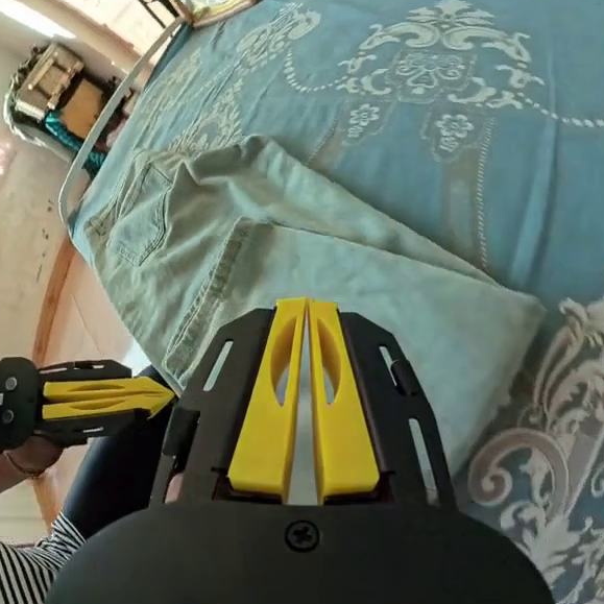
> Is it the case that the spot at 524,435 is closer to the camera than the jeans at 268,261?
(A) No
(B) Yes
(B) Yes
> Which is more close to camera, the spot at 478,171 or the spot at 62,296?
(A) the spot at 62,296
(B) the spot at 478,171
(B) the spot at 478,171
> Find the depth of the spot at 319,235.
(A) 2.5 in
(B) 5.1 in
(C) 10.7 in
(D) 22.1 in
(C) 10.7 in
